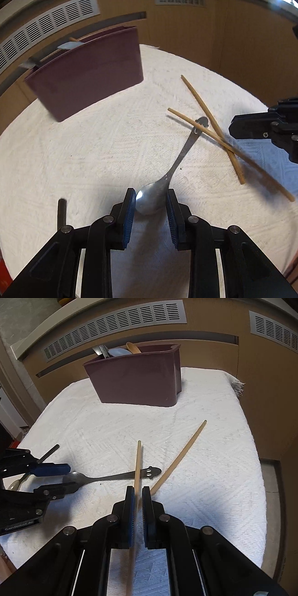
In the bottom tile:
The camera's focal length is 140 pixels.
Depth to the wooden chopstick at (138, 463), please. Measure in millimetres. 171
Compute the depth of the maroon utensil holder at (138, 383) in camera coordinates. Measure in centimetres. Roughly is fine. 23
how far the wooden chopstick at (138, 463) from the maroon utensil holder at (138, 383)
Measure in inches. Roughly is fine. 6
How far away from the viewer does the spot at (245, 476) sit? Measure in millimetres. 141
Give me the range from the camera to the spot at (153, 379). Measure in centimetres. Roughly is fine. 21
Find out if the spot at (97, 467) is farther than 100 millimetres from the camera yes
